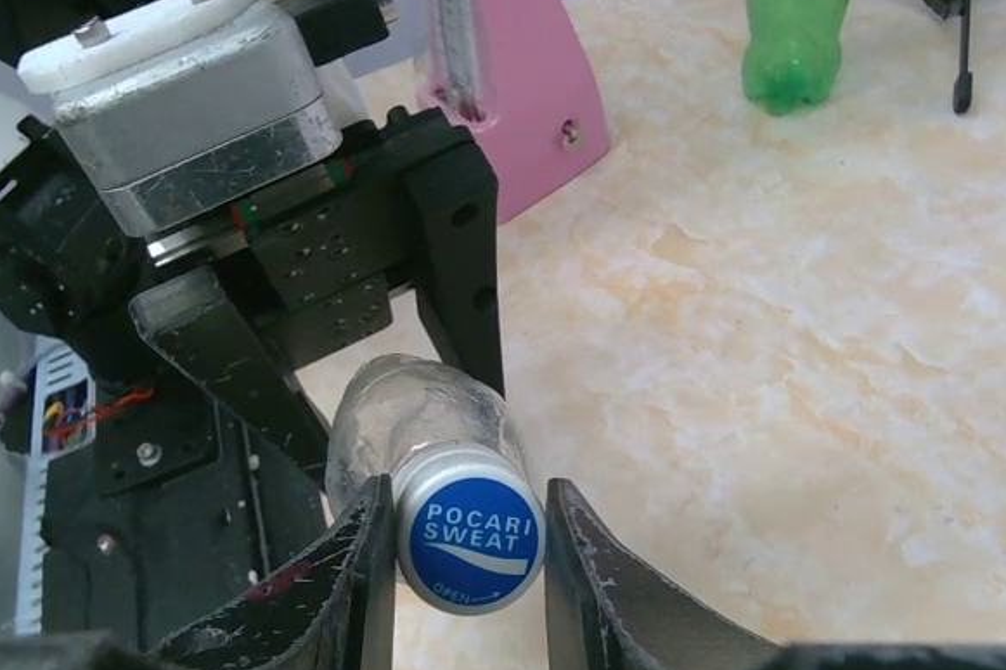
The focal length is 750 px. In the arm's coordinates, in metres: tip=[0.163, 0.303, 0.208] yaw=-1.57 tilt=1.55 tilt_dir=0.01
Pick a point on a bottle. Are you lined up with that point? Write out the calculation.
Bottle: pixel (780, 68)
Going straight down, the gripper lands at: (477, 496)
Offset right in the image ~ 0.165 m
Offset up in the image ~ 0.386 m
Image right, in the arm's axes = (cos(yaw), sin(yaw)) = (cos(-1.57), sin(-1.57)) = (0.001, -1.000)
Image up, in the arm's axes = (-sin(yaw), cos(yaw)) = (1.000, 0.001)
Move = offset right * image right + offset up * image up = 0.165 * (0.001, -1.000) + 0.386 * (1.000, 0.001) = (0.386, -0.165) m
New position = tip + move = (0.163, 0.303) + (0.386, -0.165) = (0.549, 0.138) m
Length of the move = sqrt(0.386**2 + (-0.165)**2) = 0.420 m
Lined up (within 0.02 m)? 0.420 >= 0.02, so no
